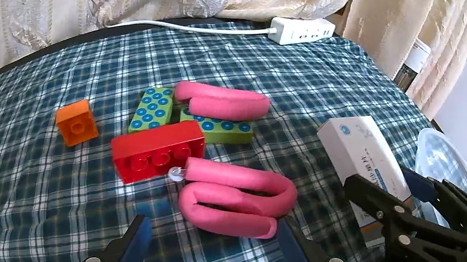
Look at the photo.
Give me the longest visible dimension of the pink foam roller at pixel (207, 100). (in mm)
82 millimetres
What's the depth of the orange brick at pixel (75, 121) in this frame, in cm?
15.7 centimetres
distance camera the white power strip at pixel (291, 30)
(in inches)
12.4 inches
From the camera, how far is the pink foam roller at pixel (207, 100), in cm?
17.6 centimetres
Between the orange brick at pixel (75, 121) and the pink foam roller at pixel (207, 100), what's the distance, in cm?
11.3 centimetres
